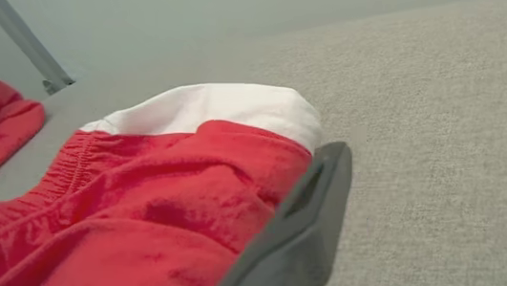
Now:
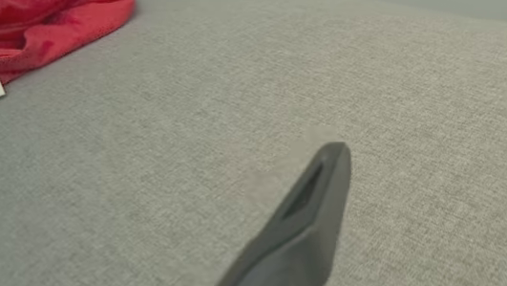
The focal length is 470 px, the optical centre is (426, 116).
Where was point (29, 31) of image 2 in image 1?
out of view
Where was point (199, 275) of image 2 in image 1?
hidden
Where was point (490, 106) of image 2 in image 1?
[346, 63]
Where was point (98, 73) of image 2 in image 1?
[44, 160]
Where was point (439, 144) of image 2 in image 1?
[319, 93]
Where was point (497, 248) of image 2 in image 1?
[366, 123]
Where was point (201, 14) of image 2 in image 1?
[110, 95]
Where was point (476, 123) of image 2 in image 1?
[340, 74]
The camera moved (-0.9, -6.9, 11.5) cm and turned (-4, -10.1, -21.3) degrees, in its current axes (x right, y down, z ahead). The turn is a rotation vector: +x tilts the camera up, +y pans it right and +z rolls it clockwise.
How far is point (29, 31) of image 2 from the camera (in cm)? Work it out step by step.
Match in image 1: out of view, so can't triangulate
Estimated depth: about 35.4 cm
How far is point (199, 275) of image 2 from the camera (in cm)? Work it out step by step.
Match in image 1: hidden, so can't triangulate
Estimated depth: about 17.7 cm
